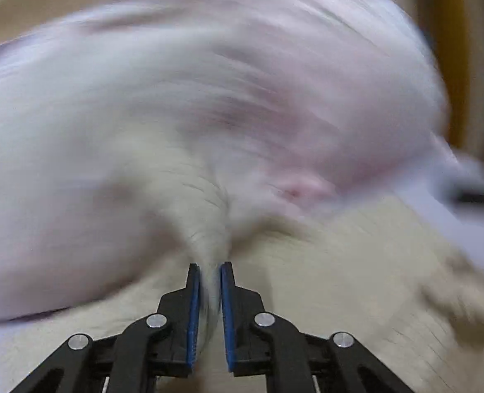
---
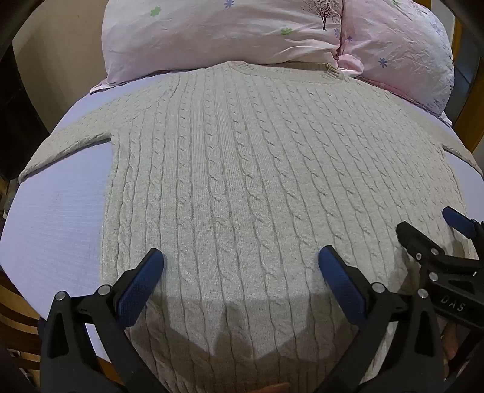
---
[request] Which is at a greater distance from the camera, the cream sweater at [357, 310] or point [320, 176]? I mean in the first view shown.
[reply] Point [320, 176]
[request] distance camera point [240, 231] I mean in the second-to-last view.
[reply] 321mm
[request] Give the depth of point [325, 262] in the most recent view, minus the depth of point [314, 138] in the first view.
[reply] -259mm
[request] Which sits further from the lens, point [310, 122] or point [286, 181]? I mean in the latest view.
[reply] Point [310, 122]
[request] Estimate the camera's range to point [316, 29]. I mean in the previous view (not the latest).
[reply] 322mm
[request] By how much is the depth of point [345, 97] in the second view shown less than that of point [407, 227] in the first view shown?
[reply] 74mm
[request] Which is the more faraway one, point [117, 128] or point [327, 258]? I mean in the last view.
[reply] Point [117, 128]
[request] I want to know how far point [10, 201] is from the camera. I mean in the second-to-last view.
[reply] 189mm
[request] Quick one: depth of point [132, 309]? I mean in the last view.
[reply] 66mm
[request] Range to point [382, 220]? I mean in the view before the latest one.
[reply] 338mm
